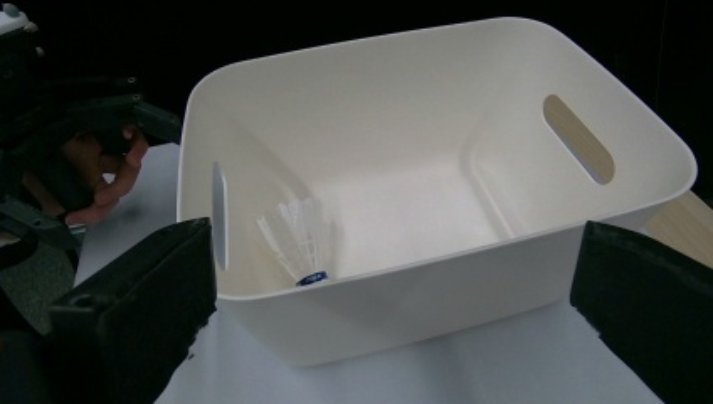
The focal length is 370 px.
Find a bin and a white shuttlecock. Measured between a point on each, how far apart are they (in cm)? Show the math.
Bin: at (396, 108), depth ≈ 32.3 cm
White shuttlecock: at (300, 236), depth ≈ 29.3 cm
Offset in the image plane ≈ 13.6 cm
Depth offset = 32.3 - 29.3 = 3.0 cm
Straight-line distance = sqrt(offset in the image plane^2 + depth offset^2) = sqrt(13.6^2 + 3.0^2) = 13.9 cm
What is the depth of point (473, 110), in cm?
34.8
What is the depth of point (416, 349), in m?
0.278
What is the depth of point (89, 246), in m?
0.343
